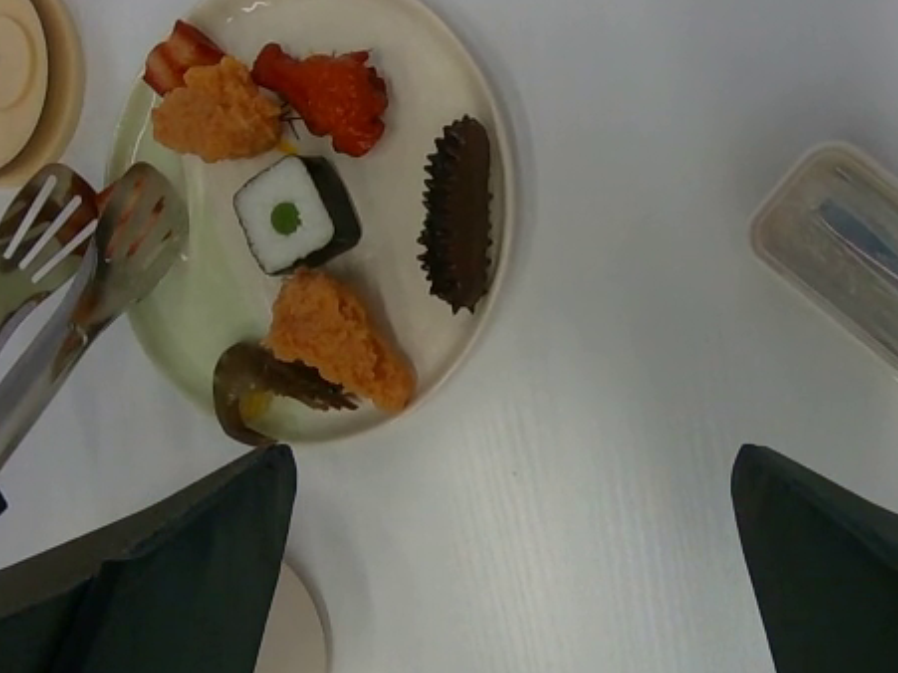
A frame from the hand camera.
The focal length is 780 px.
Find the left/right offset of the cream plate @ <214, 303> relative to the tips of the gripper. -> Left: 14.3 centimeters.
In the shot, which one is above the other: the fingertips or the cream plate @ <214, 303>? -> The cream plate @ <214, 303>.
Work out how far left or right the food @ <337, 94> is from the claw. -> Left: 7.0 centimeters.
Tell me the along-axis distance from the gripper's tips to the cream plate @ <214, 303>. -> 17.9 centimeters.
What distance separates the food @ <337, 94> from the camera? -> 31.2 centimeters.
